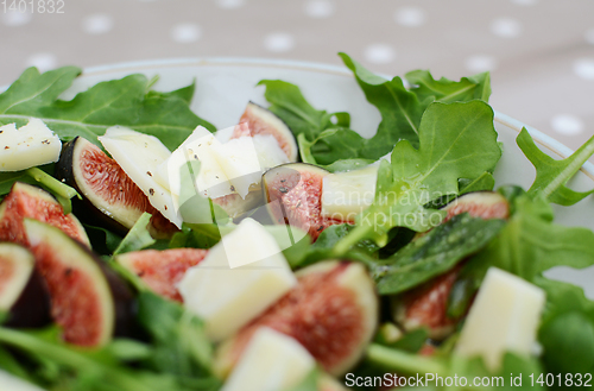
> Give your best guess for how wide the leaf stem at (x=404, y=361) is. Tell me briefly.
I'd estimate 0.5 cm.
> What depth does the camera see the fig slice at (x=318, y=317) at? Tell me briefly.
Roughly 15.7 cm.
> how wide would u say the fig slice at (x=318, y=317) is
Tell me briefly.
I'd say 2.6 cm.
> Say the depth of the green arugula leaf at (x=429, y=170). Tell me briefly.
It's roughly 21.1 cm from the lens.
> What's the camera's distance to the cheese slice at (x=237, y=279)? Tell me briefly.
It's roughly 15.4 cm from the lens.
